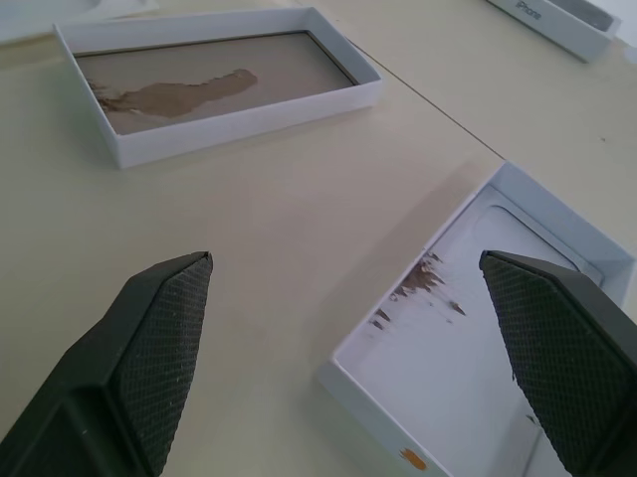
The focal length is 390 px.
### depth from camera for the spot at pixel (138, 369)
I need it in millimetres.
62

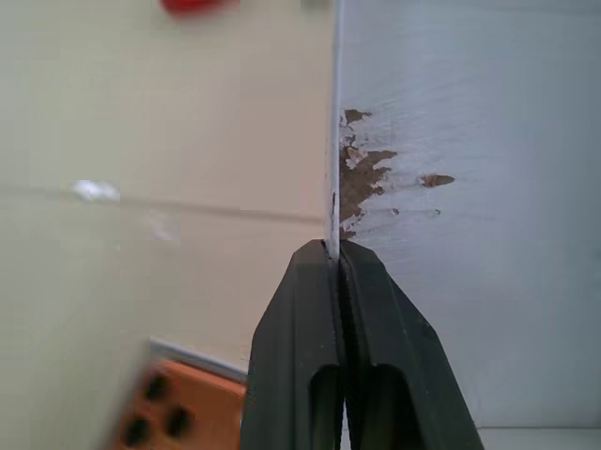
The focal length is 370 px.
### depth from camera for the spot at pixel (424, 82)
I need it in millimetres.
149

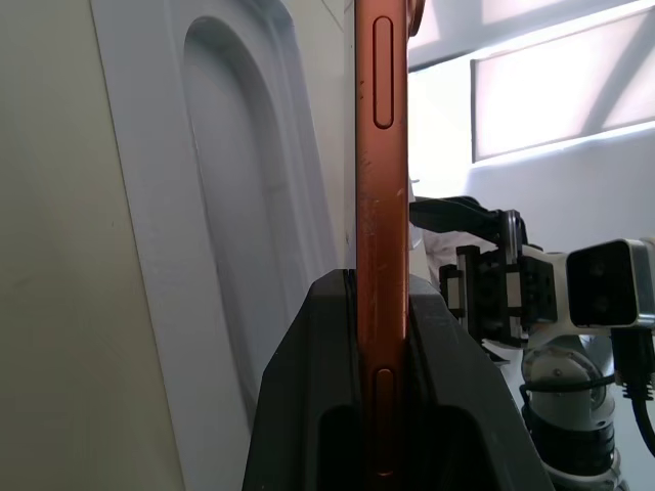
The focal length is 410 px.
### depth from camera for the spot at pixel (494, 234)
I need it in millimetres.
231

